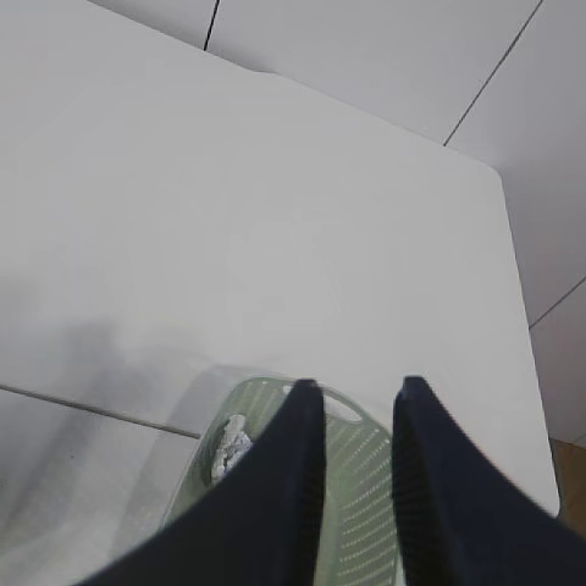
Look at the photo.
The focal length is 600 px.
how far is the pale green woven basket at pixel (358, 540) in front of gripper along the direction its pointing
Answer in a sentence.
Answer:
In the gripper's forward direction, the gap from the tips to the pale green woven basket measures 24.0 centimetres.
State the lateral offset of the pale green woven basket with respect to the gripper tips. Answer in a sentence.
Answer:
To line the gripper up with the pale green woven basket, it needs to move 0.4 centimetres right.
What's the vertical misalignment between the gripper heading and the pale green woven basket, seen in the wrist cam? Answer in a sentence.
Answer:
For the arm to point straight at the pale green woven basket, its up/down shift in the gripper's own frame is 31.3 centimetres down.
